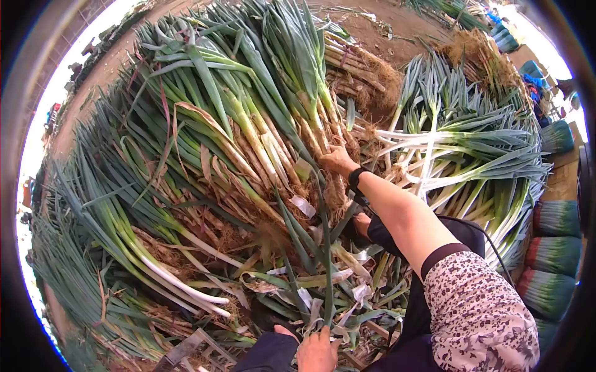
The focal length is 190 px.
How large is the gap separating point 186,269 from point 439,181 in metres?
0.997

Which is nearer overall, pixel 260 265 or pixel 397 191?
pixel 397 191

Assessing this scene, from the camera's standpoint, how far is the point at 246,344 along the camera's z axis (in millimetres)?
523

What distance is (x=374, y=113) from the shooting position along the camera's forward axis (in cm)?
78.4

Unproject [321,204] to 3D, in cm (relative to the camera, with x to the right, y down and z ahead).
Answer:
(6.0, 4.3, 59.3)

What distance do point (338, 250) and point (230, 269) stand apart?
1.347ft

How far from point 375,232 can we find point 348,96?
1.944 feet

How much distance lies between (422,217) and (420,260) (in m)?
0.069

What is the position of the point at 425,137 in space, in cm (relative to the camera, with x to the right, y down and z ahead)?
(44.4, -19.4, 56.3)

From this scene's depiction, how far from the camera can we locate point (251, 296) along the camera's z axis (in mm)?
610

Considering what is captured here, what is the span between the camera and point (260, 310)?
0.598 meters

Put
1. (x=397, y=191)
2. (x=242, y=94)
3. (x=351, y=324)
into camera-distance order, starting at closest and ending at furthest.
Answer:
(x=397, y=191)
(x=242, y=94)
(x=351, y=324)

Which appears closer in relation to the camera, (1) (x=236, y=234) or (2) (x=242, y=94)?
(2) (x=242, y=94)

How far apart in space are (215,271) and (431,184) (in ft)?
2.928

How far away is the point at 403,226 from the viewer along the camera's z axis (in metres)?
0.280

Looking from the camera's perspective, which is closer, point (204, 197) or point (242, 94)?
point (242, 94)

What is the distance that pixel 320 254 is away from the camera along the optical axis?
1.917 ft

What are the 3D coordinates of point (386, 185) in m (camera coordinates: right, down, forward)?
(0.162, -0.010, 0.342)

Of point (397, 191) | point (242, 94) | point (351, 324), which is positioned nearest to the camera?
point (397, 191)

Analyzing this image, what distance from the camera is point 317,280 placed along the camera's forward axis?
23.36 inches

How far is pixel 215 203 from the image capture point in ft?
1.944

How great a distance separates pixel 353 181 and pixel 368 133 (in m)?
0.319

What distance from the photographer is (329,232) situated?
58.0 cm
